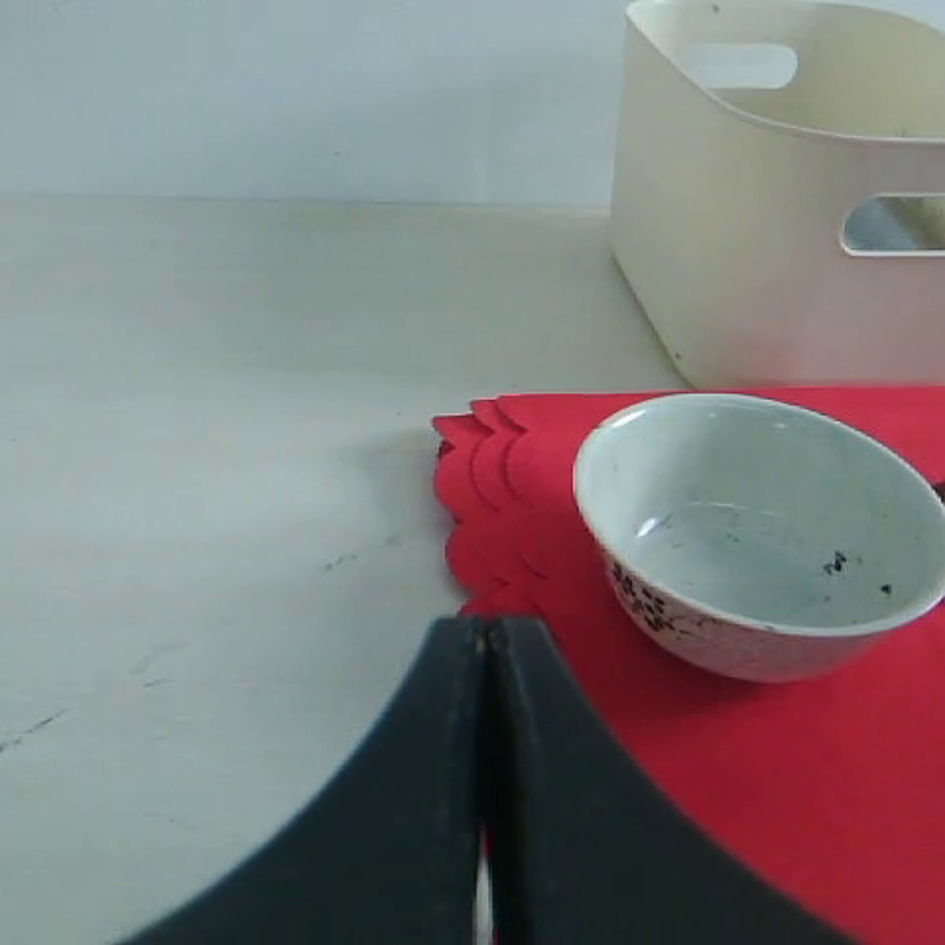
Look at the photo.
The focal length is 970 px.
> Estimate the left/right move needed to align the gripper with the red cloth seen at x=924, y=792. Reply in plain English.
For the red cloth: 12.7 cm right.
> vertical gripper-frame offset to the red cloth? Reply in plain English.
12.9 cm down.
> Would a 10 cm advance of the TCP along its approach vector fall short of the red cloth?
Yes
